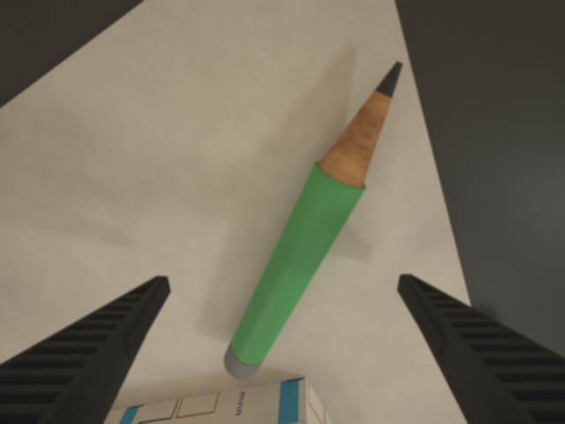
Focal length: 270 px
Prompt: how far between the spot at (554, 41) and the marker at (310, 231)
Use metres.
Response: 0.091

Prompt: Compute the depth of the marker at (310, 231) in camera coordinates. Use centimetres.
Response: 8.9

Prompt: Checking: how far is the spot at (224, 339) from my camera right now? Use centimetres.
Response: 14.6

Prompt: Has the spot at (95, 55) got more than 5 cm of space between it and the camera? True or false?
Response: True.

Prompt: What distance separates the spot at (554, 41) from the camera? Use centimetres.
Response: 7.8

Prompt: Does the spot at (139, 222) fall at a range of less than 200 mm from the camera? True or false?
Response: True.

